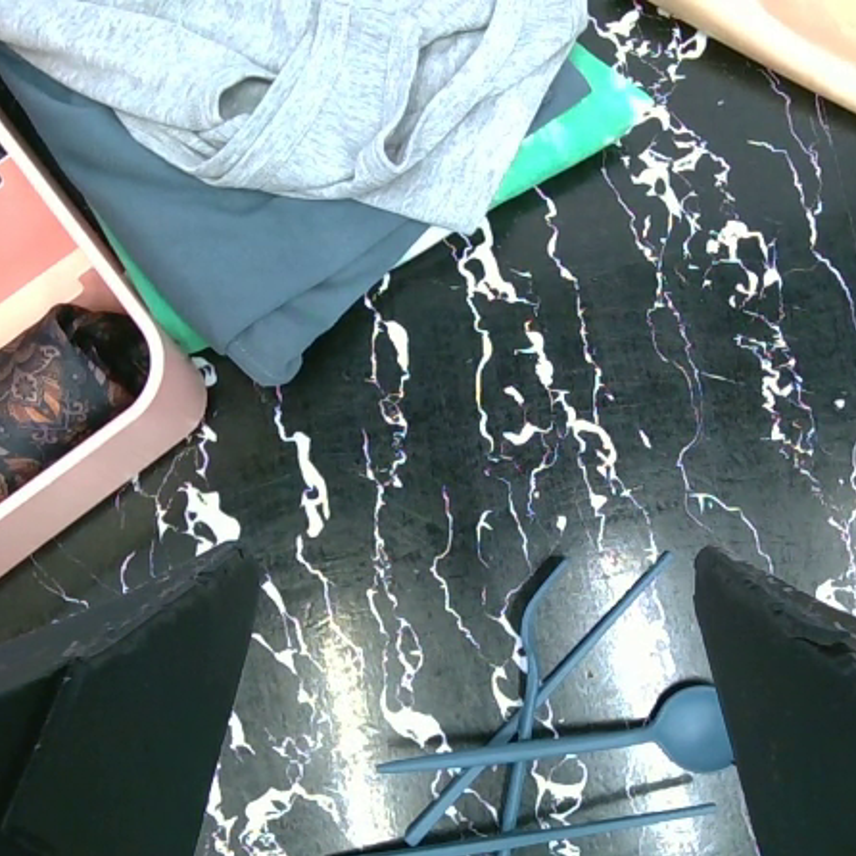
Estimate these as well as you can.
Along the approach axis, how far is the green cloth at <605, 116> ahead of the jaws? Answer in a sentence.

I'd say 11.2 inches.

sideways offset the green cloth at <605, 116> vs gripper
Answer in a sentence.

It's 2.2 inches to the right.

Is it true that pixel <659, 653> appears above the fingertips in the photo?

No.

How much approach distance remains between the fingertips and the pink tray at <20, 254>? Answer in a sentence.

The pink tray is 8.7 inches ahead.

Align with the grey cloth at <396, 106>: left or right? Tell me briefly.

Left, no doubt.

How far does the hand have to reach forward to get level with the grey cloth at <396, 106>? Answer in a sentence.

The grey cloth at <396, 106> is 10.1 inches ahead.

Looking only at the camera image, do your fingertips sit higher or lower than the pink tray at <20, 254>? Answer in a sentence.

The fingertips are lower in the camera image.

